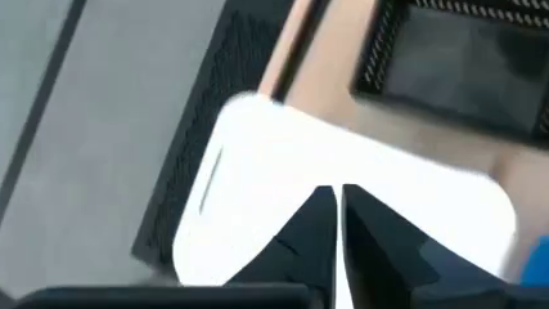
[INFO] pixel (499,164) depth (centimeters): 37.8
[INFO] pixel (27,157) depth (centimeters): 180.9
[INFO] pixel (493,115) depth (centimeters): 33.6
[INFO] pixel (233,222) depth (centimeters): 31.3
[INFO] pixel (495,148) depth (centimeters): 37.9
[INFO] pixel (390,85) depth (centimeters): 37.0
